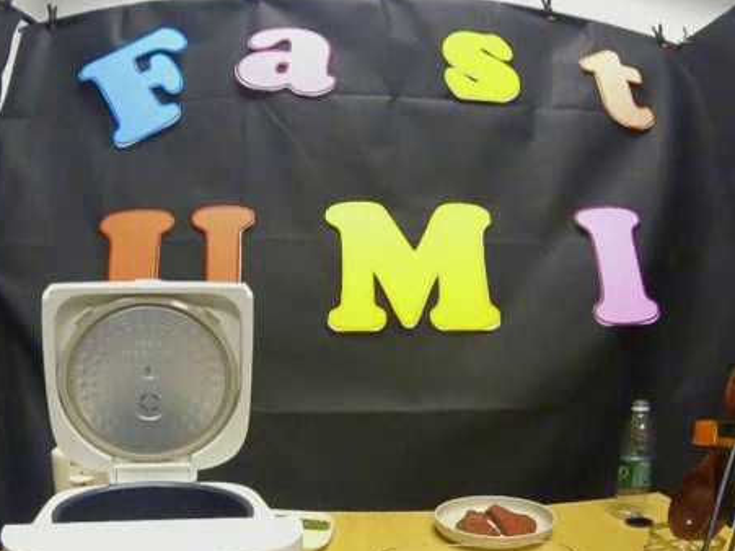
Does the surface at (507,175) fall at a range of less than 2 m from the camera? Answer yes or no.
Yes

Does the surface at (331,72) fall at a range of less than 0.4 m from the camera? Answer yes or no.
No

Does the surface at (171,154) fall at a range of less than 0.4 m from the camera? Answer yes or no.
No

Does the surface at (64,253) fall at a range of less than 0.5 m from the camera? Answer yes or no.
No

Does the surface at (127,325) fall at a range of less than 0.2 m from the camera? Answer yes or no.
No

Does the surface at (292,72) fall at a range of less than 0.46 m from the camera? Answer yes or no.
No

